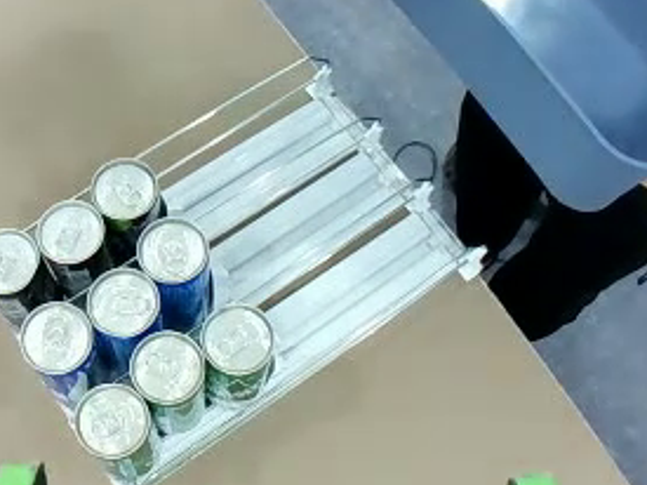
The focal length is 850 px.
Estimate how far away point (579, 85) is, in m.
0.56
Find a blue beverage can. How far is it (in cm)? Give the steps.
Location: (55, 333)
Opposite edges: (39, 371), (89, 321)
Span in the image = sqrt((89 - 39)^2 + (371 - 321)^2) = 71 px
True span ≈ 4.9 cm
Depth = focal length * true span / span in the image = 850 * 4.9 / 71 = 58.7 cm
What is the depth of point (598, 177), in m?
0.46
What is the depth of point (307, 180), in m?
0.78
